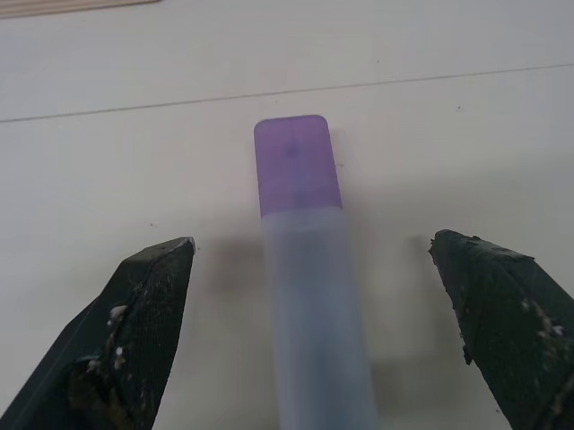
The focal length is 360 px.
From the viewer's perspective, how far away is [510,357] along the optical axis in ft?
0.23

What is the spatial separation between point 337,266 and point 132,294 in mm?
62

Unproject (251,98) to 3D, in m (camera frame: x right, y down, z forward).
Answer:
(-0.016, -0.055, 0.162)

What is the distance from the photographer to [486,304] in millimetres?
76

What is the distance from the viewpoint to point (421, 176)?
0.14m

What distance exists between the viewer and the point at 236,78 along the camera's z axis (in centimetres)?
16.8

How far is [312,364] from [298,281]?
0.077 ft

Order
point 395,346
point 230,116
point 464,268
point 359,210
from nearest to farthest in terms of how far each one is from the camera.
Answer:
1. point 464,268
2. point 395,346
3. point 359,210
4. point 230,116

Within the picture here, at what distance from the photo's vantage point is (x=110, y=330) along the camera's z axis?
0.199ft

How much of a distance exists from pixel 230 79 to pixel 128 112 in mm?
50

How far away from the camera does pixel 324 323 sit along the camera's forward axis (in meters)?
0.10

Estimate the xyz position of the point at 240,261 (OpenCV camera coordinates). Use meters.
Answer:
(-0.016, 0.015, 0.123)

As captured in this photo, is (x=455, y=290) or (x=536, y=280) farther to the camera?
(x=455, y=290)

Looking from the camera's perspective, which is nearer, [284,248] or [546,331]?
[546,331]

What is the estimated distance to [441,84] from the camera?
0.16 metres

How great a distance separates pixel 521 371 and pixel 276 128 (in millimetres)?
98

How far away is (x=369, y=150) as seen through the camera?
0.475ft
